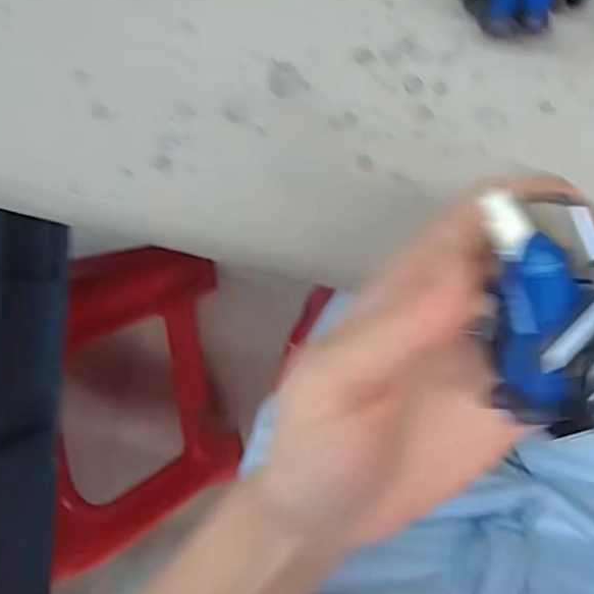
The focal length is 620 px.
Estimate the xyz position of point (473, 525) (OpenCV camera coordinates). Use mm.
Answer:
(102, 130, 352)

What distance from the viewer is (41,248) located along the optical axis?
48.9 centimetres

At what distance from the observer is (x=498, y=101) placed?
0.790 feet

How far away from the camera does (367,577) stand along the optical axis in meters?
0.339

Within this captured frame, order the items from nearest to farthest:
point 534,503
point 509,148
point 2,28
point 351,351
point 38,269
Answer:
point 351,351 → point 509,148 → point 2,28 → point 534,503 → point 38,269

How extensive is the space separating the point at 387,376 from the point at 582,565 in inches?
10.22

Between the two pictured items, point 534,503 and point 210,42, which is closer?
point 210,42

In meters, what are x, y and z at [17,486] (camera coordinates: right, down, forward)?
(-0.194, 0.133, 0.478)

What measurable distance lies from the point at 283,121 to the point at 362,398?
137 millimetres

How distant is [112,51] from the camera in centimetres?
26.6

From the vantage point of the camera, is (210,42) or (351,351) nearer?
(351,351)

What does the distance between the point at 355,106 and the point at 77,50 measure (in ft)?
0.388

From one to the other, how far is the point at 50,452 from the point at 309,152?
373 mm

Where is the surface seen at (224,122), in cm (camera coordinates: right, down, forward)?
(-2.9, -7.3, 26.1)

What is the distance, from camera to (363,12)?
0.248 meters

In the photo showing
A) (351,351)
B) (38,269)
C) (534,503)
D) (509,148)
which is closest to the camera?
(351,351)

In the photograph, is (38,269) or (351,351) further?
(38,269)

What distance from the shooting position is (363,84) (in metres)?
0.249

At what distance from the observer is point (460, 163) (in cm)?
24.7

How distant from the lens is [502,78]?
23.9 cm

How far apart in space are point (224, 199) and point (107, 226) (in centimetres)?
5.2

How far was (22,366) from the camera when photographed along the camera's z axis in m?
0.476

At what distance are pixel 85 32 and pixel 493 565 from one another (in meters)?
0.318
